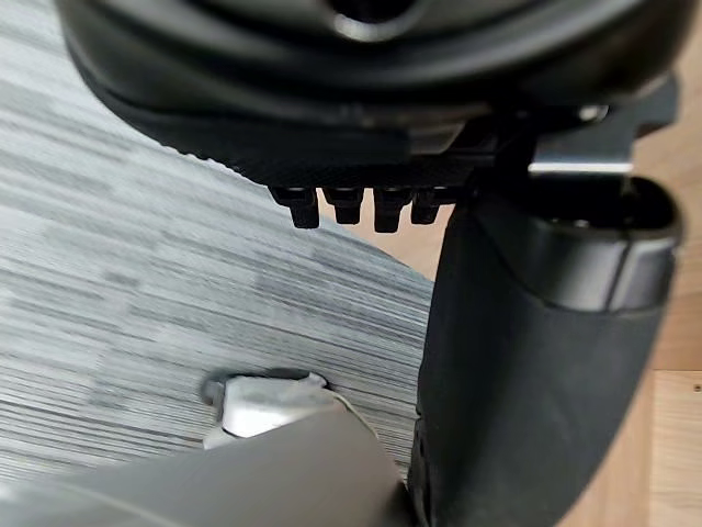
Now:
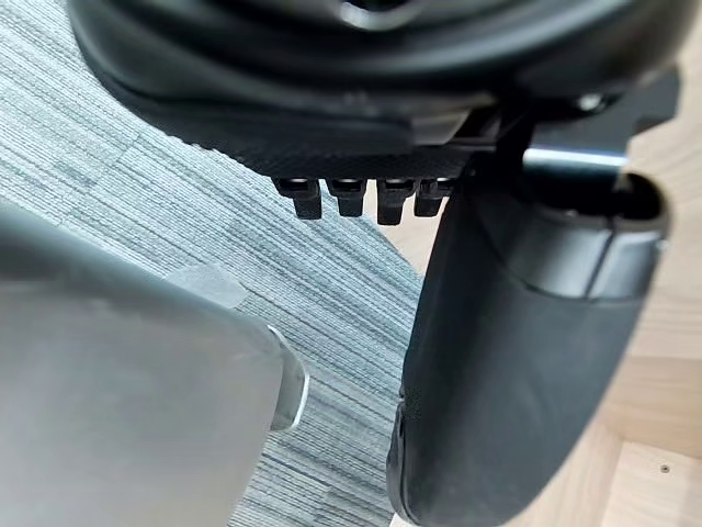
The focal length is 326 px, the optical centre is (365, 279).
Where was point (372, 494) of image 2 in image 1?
hidden
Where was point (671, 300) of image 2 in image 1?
hidden
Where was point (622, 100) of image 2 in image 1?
on the gripper
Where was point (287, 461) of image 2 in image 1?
hidden
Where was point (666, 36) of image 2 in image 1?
on the gripper
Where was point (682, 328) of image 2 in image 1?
hidden
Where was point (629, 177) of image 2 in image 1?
on the gripper
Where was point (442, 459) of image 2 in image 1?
on the gripper
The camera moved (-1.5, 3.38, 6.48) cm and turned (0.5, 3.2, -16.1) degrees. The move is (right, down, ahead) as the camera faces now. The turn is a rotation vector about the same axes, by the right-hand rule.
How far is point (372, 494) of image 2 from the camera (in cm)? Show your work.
Same point in image 1: hidden, so can't triangulate
Depth ≈ 50.8 cm
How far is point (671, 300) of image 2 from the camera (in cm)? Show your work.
Same point in image 1: hidden, so can't triangulate
Depth ≈ 26.4 cm
